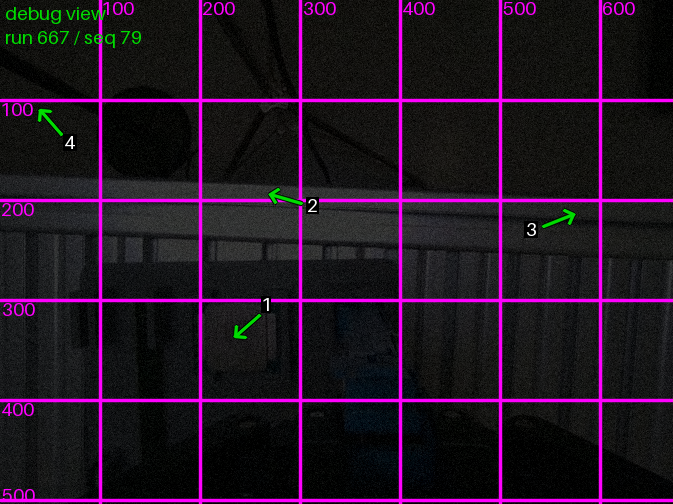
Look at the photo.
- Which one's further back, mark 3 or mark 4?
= mark 4
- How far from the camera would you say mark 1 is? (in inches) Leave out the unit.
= 9.9
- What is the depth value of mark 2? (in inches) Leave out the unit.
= 10.6
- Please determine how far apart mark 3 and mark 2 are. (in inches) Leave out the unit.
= 7.8
